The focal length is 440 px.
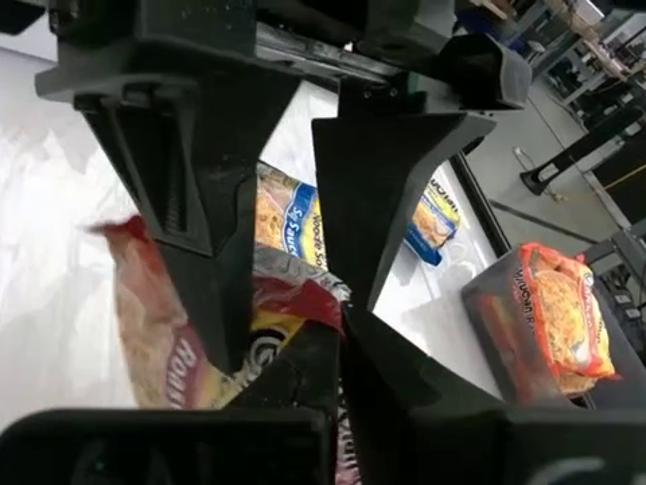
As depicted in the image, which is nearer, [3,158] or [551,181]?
[3,158]

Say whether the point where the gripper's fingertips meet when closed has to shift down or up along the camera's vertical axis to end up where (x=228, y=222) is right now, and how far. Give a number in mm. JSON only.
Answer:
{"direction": "up", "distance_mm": 23}

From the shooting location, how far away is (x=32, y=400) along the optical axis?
0.199 meters

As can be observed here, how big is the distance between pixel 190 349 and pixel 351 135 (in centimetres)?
8.8

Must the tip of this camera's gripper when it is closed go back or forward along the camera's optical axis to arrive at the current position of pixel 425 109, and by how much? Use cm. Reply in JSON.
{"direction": "forward", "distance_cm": 3.1}

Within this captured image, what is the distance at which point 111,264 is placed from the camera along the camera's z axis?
26.0 cm

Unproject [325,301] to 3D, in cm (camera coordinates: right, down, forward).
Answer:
(0.0, 1.4, 10.5)

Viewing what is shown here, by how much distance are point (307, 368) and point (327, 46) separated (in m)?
0.082

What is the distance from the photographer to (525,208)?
333.2cm

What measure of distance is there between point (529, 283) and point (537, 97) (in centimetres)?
498.5

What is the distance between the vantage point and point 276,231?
0.319m

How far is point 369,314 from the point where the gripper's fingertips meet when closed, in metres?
0.015

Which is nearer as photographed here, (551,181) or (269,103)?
(269,103)

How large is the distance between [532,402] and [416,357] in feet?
1.317

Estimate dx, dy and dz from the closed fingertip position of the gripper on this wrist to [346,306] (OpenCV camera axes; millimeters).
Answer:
(3, -4, -6)

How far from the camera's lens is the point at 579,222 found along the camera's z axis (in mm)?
3914

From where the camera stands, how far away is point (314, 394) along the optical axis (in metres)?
0.062

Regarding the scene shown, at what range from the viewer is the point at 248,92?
3.10 inches

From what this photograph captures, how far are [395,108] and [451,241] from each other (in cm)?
42.4

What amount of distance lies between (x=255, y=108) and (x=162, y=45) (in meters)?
0.021

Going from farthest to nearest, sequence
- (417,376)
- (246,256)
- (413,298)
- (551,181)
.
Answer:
(551,181)
(413,298)
(246,256)
(417,376)

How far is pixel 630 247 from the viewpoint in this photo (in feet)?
8.047

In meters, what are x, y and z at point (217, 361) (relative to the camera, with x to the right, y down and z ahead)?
(-0.027, 0.031, 0.110)

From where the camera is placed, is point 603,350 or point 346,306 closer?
point 346,306

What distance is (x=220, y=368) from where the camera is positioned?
111 millimetres

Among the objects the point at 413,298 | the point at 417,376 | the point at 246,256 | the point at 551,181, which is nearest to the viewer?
the point at 417,376

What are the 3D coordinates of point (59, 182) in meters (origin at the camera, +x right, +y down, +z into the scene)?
(-0.171, -0.039, 0.269)
